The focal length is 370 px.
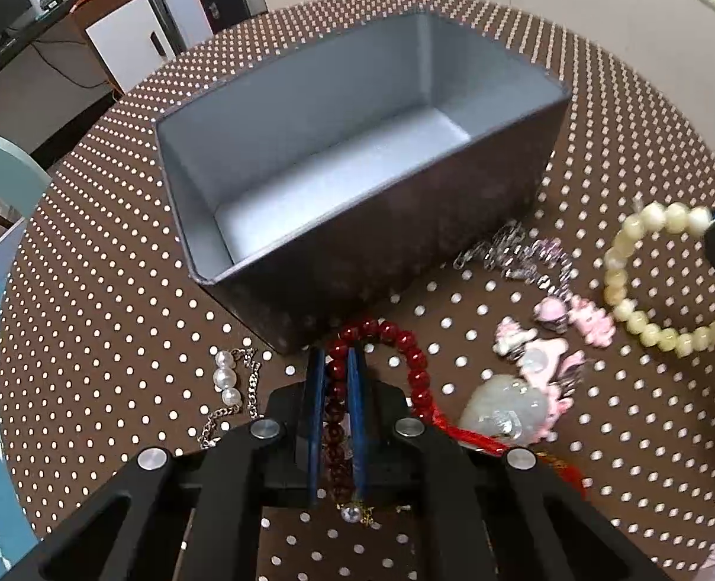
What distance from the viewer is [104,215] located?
0.611 ft

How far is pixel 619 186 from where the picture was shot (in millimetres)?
152

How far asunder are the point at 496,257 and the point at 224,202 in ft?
0.40

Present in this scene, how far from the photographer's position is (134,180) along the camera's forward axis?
196 mm

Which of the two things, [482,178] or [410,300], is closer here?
[482,178]

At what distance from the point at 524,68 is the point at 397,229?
8.2 cm

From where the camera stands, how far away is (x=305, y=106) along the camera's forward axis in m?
0.14

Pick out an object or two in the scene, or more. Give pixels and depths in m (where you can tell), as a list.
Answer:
- silver chain (507, 247)
- pale stone charm (504, 407): 0.117 m
- cream bead bracelet (619, 264)
- round worktop (602, 135): 0.167 m
- dark red bead bracelet (409, 360)

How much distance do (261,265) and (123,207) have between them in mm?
162

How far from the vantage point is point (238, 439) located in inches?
2.93

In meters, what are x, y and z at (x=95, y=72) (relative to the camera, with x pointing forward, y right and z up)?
(1.283, -1.379, 1.140)

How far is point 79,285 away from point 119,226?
0.142 ft

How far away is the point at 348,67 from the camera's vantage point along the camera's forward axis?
13.2 cm

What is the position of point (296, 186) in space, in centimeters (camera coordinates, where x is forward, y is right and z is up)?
(15.9, -2.7, 4.7)

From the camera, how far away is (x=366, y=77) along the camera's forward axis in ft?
0.46

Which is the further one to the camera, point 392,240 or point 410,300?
point 410,300

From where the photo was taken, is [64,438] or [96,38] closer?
[64,438]

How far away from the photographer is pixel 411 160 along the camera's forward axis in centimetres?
16.1
